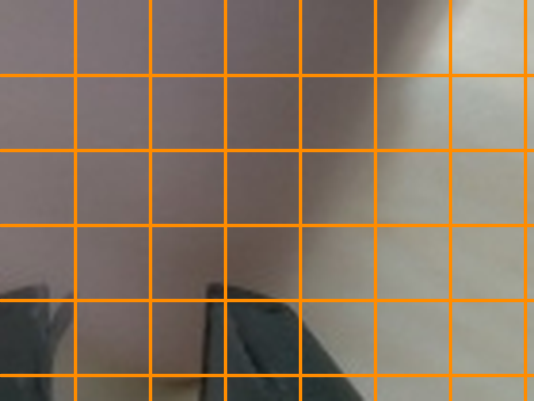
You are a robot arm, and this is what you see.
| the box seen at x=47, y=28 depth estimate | 113 mm |
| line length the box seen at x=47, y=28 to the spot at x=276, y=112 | 33 mm |
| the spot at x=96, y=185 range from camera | 133 mm |
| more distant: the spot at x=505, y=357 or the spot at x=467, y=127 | the spot at x=467, y=127 |
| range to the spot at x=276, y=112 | 113 mm |
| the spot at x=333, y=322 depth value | 198 mm |
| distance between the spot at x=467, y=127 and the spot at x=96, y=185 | 140 mm |
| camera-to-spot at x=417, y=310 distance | 205 mm |
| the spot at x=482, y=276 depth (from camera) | 217 mm |
